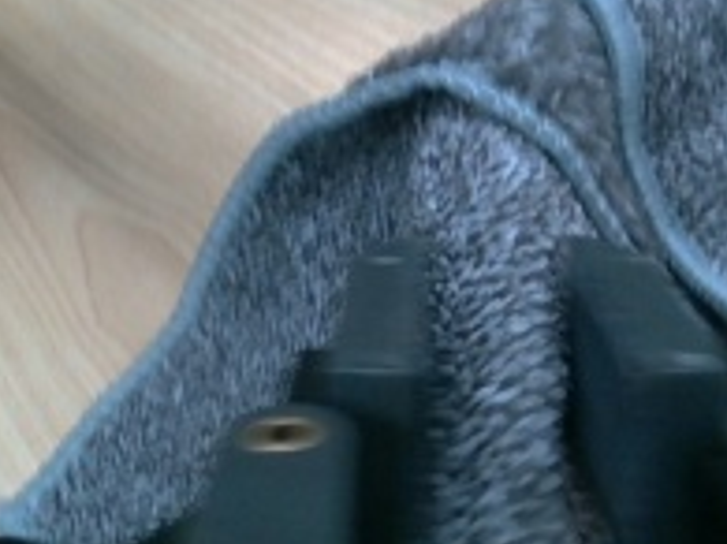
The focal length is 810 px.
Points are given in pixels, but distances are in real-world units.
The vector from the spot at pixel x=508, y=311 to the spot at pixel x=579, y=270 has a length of 9 mm.
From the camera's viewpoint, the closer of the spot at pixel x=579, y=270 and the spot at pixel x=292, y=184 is the spot at pixel x=579, y=270.
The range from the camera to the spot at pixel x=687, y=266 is 112 mm.
